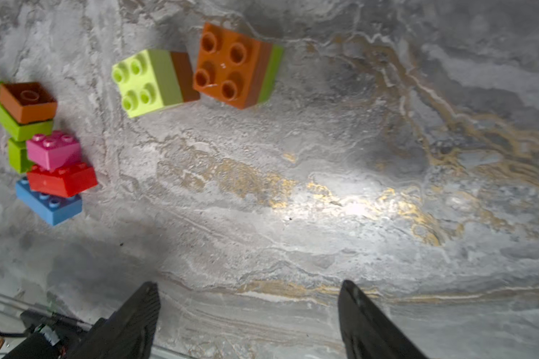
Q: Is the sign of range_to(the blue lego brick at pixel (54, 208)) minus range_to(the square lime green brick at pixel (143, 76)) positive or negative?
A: positive
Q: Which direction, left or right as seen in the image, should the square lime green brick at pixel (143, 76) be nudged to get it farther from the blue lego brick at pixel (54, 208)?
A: right
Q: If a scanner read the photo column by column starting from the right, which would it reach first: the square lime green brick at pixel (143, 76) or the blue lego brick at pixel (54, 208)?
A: the square lime green brick
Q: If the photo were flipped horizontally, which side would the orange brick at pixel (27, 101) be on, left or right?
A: right
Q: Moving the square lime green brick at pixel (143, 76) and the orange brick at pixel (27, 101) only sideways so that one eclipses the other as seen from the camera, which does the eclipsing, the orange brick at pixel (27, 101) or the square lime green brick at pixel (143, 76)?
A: the square lime green brick
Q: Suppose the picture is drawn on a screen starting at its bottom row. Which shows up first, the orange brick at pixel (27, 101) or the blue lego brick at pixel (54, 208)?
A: the blue lego brick
